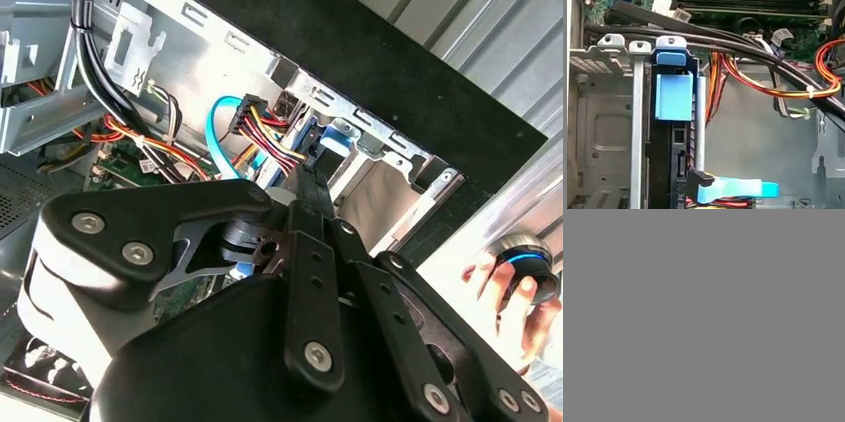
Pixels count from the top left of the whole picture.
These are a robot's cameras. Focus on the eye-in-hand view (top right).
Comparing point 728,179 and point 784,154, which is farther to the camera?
point 784,154

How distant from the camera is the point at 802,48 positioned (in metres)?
0.364

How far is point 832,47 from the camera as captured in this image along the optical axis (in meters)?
0.352

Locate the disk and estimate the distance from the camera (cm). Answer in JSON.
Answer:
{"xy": [662, 185], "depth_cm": 20.6}

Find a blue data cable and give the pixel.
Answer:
(740, 191)

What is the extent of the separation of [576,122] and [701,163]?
0.172 metres

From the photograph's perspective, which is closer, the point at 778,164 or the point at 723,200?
the point at 723,200

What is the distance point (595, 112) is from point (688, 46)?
0.428 feet

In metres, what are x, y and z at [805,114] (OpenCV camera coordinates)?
(0.093, 0.010, 0.342)

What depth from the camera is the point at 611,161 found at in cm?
34.6

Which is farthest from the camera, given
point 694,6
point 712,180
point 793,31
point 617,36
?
point 793,31

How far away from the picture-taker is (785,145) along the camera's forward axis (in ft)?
1.242

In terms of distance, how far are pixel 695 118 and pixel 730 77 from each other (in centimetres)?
16.2

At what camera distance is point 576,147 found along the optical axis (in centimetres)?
33.7

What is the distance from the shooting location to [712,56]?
291 millimetres

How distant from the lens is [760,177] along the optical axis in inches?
14.75

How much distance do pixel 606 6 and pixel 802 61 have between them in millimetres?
201

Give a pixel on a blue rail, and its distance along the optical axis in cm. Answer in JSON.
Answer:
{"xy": [671, 96], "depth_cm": 20.3}

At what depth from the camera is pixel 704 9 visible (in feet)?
1.039

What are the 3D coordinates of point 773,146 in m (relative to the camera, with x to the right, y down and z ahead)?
(0.070, 0.043, 0.377)
